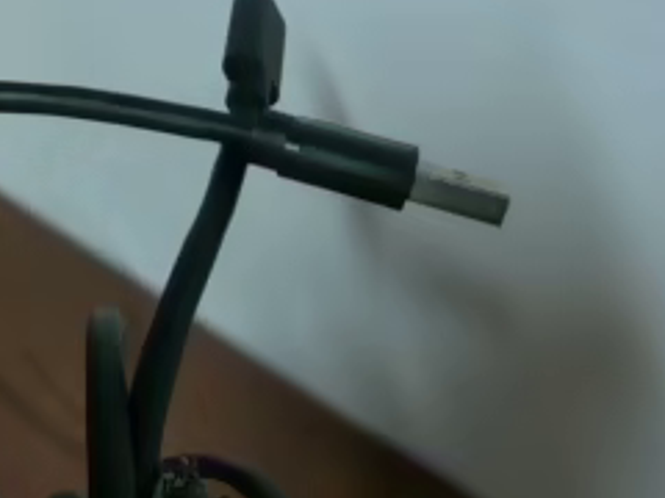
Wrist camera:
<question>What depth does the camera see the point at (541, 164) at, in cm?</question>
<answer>24.5 cm</answer>
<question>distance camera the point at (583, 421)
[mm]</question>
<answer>294 mm</answer>
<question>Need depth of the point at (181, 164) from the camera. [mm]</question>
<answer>325 mm</answer>
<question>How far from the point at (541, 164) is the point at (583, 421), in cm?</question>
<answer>9.1 cm</answer>
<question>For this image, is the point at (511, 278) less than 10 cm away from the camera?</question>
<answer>no</answer>
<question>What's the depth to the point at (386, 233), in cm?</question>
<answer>29.1 cm</answer>
